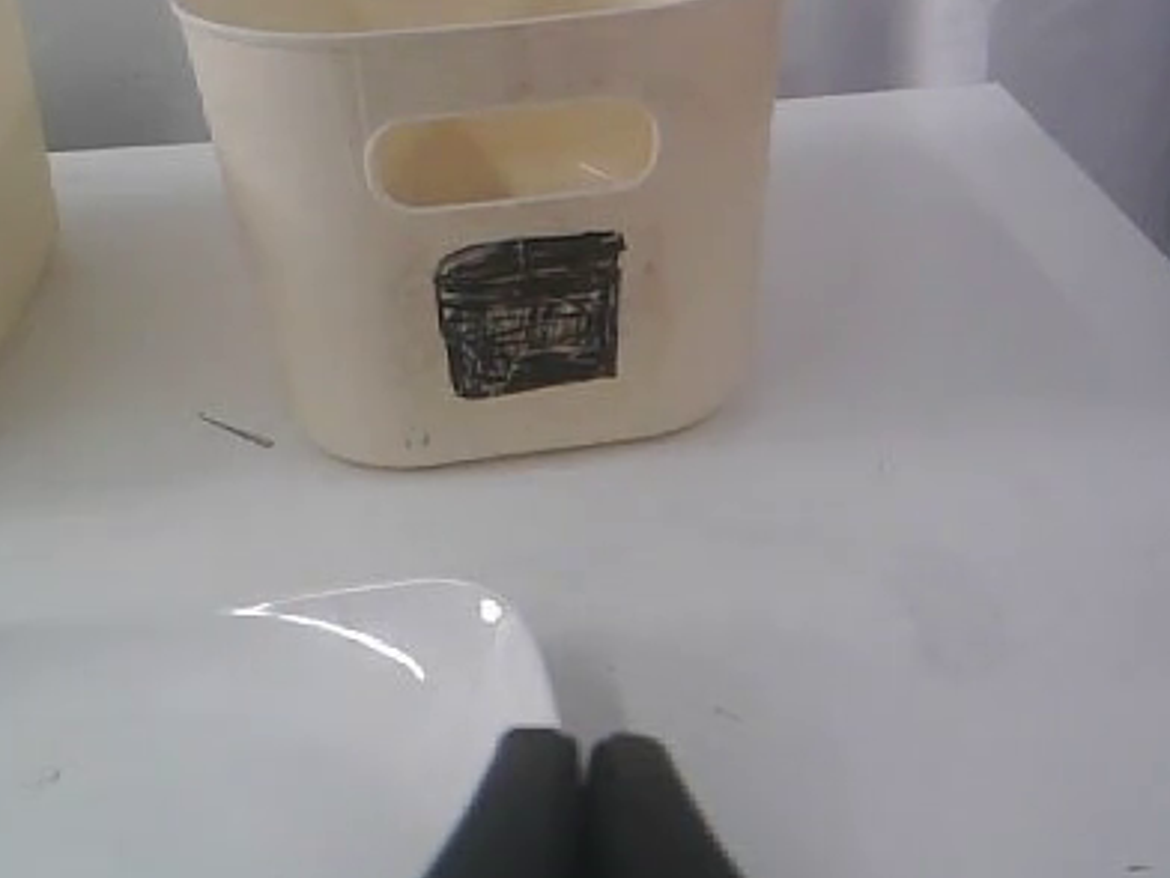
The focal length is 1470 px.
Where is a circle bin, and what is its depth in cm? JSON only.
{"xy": [496, 168], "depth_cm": 61.1}
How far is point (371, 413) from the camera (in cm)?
44.2
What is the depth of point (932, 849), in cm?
32.5
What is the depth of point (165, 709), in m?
0.376
